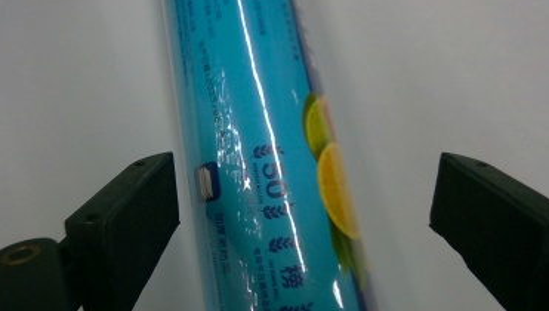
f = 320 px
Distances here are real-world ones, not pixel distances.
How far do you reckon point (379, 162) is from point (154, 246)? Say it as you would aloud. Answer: five inches
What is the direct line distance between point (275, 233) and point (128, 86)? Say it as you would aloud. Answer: four inches
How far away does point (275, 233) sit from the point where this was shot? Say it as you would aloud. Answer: four inches
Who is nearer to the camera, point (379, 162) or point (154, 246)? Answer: point (154, 246)
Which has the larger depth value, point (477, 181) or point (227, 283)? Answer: point (227, 283)
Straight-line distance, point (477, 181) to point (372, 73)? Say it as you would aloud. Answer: four inches
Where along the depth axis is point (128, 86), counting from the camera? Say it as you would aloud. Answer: six inches
